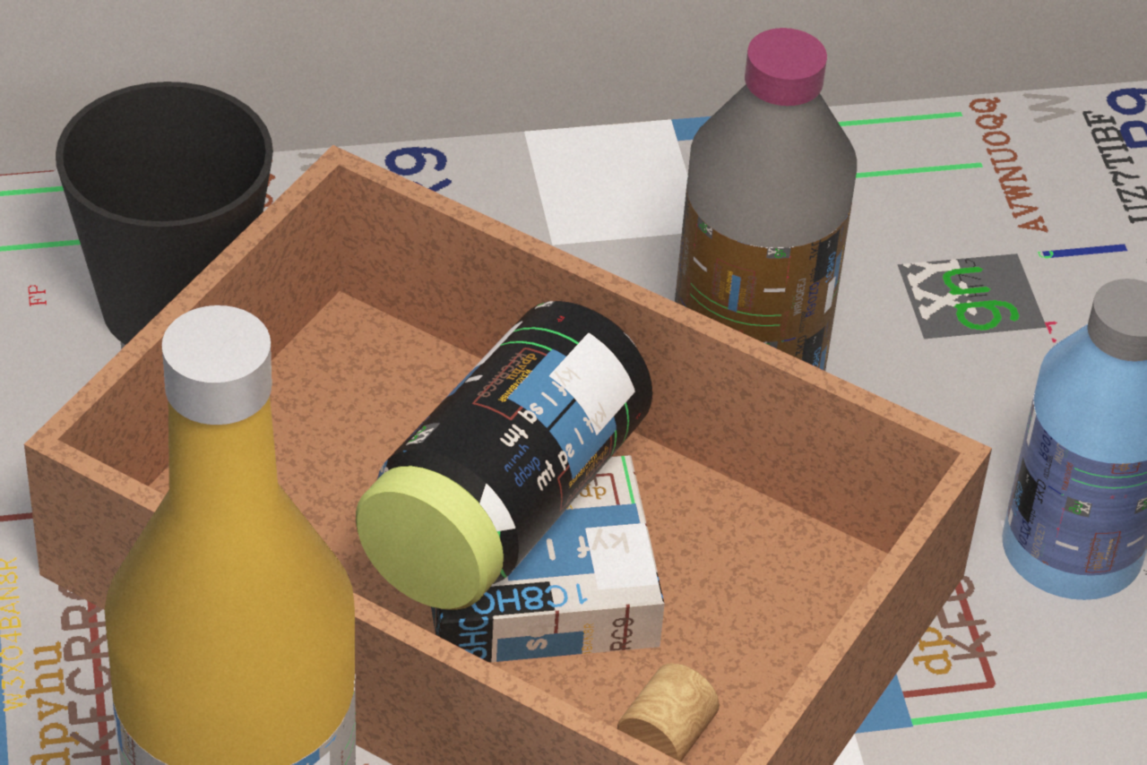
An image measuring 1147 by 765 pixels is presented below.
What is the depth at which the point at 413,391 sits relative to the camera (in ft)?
4.08

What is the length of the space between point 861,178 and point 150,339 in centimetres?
35.7

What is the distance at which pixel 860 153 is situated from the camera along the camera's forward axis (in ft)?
4.47

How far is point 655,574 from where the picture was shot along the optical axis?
114.7cm

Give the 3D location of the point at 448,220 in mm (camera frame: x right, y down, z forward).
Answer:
(-50, -65, 1215)

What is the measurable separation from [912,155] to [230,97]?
1.046 feet

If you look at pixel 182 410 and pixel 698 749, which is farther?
pixel 698 749

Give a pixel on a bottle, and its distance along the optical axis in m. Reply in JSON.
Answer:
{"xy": [228, 581], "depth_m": 0.884}

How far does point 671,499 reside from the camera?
121.0 cm

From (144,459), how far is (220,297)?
2.77 inches

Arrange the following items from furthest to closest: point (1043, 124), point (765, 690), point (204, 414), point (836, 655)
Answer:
point (1043, 124)
point (765, 690)
point (836, 655)
point (204, 414)

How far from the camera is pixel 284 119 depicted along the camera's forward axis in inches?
58.89

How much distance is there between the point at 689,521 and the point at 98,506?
0.24m

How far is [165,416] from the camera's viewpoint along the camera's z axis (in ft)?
3.90

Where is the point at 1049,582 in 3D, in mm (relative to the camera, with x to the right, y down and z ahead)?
(186, 78, 1186)

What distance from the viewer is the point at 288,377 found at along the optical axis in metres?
1.25

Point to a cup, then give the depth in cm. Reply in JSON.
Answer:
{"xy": [159, 178], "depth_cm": 126.8}

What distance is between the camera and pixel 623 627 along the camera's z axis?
1.15 m
